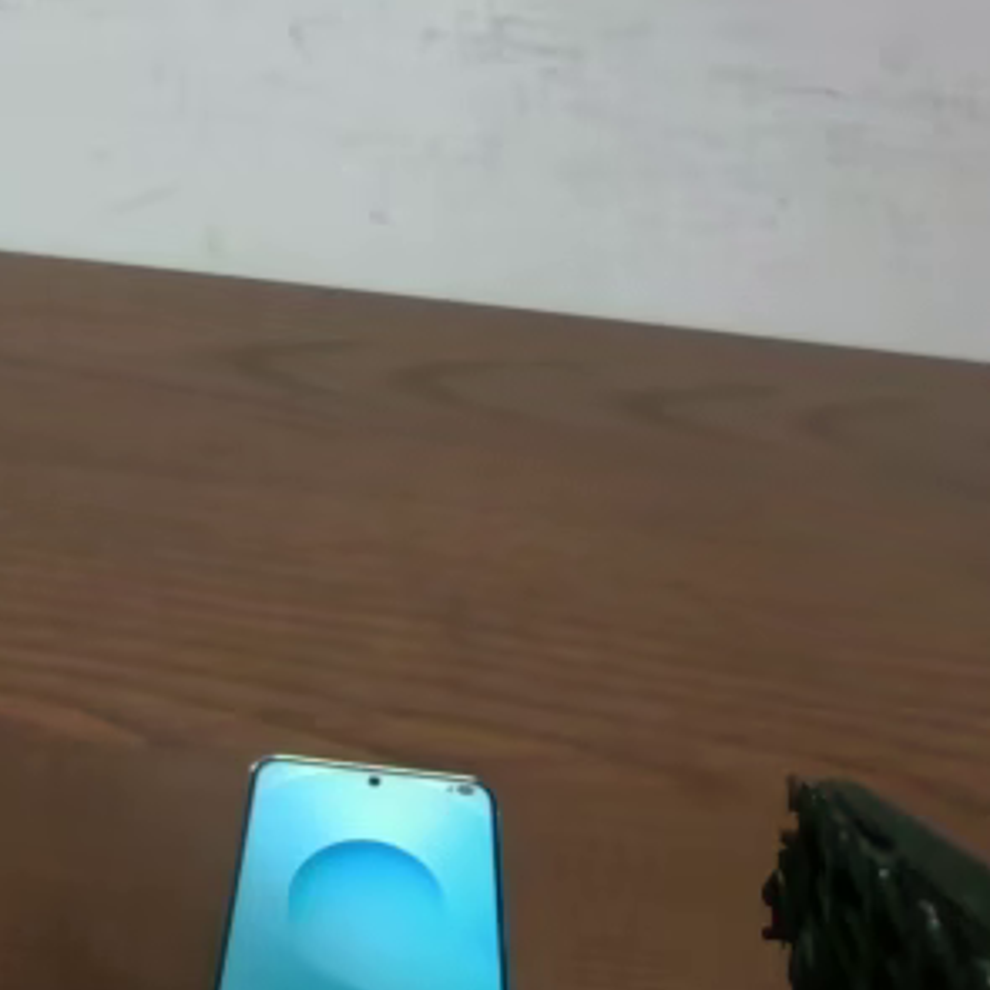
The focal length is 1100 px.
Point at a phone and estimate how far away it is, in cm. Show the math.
Location: (360, 974)
Edge pixels: (233, 906), (501, 906)
Span in pixels = 501 - 233 = 268 px
True span ≈ 6.8 cm
Distance = focal length · true span / span in pixels = 1100 · 6.8 / 268 = 27.9 cm
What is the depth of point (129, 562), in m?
0.392
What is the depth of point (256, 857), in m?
0.285
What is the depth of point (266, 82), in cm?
56.9
